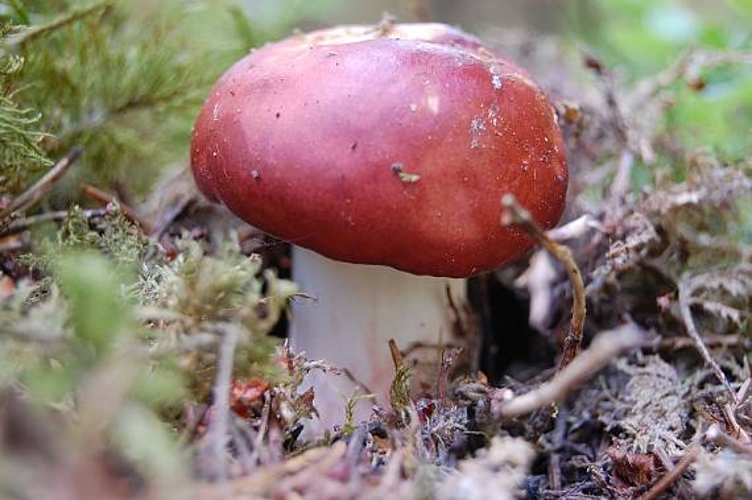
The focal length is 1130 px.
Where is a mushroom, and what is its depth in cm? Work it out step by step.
Location: (381, 178)
Edges: (377, 28), (381, 400)
Span in pixels = √((381 - 377)² + (400 - 28)²) = 372 px
Physical span ≈ 6.9 cm
Depth = focal length · physical span / span in pixels = 1130 · 6.9 / 372 = 21.0 cm
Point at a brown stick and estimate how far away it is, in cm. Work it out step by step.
Location: (566, 260)
Edges: (511, 194), (578, 351)
Span in pixels = √((578 - 511)² + (351 - 194)²) = 171 px
Physical span ≈ 2.7 cm
Depth = focal length · physical span / span in pixels = 1130 · 2.7 / 171 = 17.8 cm
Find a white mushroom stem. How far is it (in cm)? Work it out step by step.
Location: (367, 325)
Edges: (294, 348), (465, 294)
Span in pixels = √((465 - 294)² + (348 - 294)²) = 179 px
Physical span ≈ 3.8 cm
Depth = focal length · physical span / span in pixels = 1130 · 3.8 / 179 = 24.0 cm
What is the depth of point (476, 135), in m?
0.21
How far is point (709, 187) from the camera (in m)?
0.26
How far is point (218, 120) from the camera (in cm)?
21.7
